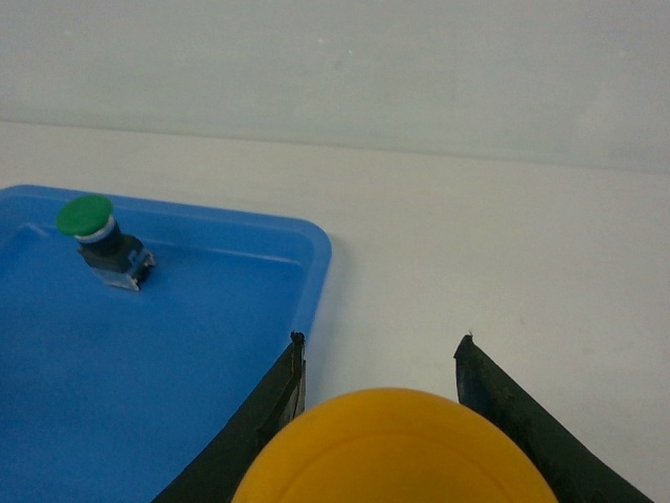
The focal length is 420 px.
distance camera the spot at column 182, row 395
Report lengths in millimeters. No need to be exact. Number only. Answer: 286
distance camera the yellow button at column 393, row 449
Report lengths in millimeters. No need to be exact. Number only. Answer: 62
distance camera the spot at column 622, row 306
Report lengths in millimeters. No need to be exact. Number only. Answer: 315
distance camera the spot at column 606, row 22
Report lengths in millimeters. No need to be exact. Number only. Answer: 357
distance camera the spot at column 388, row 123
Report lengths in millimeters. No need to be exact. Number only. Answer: 446
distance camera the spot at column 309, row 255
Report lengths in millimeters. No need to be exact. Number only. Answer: 330
